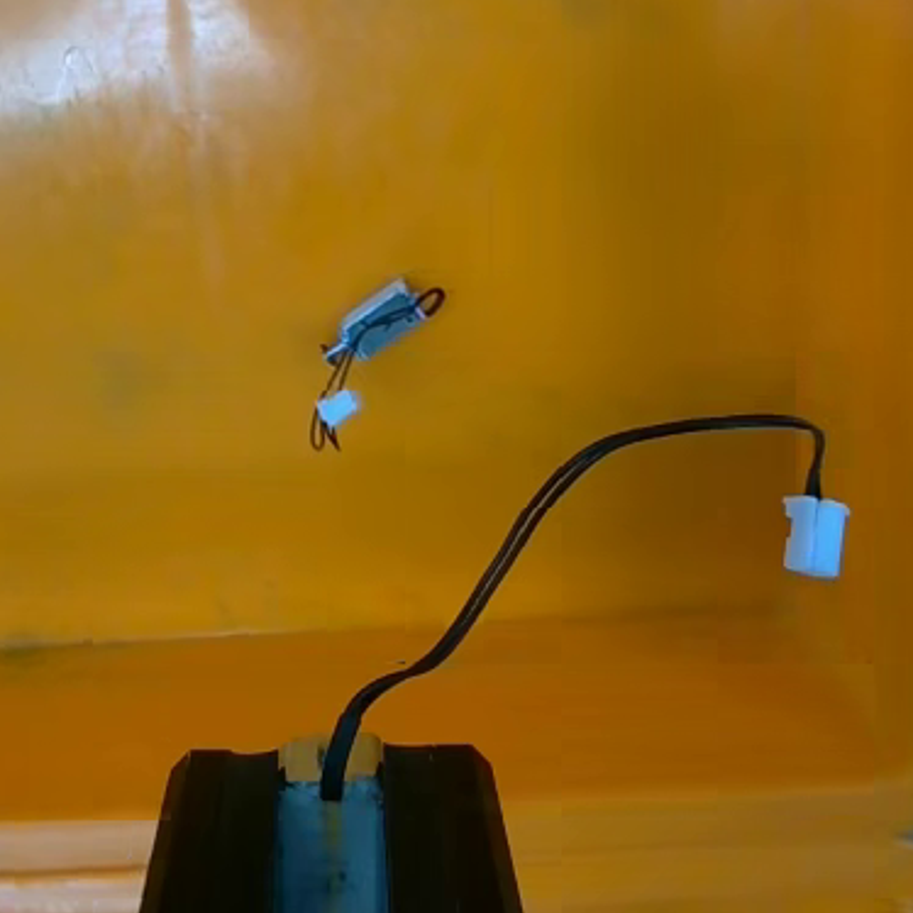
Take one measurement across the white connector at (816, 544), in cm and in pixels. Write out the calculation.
Actual size ≈ 2.2 cm
Edge pixels: (816, 496), (816, 579)
Size in the image = 579 - 496 = 83 px
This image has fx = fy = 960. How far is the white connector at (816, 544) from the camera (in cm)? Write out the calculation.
Depth = focal length × actual size / size in the image = 960 × 2.2 / 83 = 25.4 cm
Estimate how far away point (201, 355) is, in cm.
25.8
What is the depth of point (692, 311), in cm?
24.9
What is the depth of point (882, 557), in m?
0.22
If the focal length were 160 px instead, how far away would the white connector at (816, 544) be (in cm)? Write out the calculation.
Depth = focal length × actual size / size in the image = 160 × 2.2 / 83 = 4.2 cm
